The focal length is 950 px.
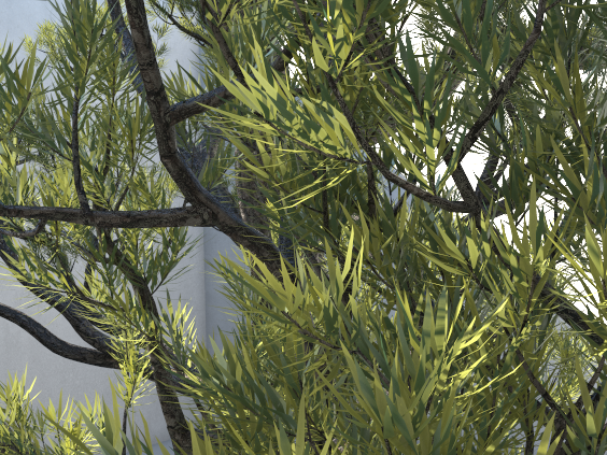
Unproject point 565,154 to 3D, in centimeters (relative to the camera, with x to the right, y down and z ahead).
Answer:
(10, -3, 35)

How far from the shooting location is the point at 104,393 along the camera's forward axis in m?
5.46

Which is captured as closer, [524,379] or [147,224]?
[524,379]

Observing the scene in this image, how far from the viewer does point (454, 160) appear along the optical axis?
0.29 m

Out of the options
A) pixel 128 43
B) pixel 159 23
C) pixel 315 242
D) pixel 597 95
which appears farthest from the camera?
pixel 159 23

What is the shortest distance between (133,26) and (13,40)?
15.9 feet

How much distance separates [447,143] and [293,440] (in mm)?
146

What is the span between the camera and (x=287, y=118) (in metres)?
0.28

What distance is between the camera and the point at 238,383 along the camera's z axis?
13.4 inches

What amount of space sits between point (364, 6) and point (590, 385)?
0.43 ft

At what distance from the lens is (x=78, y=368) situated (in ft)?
17.4

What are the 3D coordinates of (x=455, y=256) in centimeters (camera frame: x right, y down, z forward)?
(5, 1, 30)

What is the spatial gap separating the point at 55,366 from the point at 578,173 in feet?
16.6

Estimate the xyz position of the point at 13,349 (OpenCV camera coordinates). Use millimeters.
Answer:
(-1461, 615, 4936)

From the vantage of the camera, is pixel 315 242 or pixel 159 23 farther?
pixel 159 23

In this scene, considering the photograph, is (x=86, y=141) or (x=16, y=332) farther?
(x=16, y=332)

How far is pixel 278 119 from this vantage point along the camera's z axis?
54cm

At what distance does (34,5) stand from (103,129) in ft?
15.8

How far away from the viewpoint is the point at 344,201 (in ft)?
1.26

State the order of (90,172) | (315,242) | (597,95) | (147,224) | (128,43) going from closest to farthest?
(597,95)
(315,242)
(147,224)
(90,172)
(128,43)

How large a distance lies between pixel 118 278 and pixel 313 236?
235 millimetres

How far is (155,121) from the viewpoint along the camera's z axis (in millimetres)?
452

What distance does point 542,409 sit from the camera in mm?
340
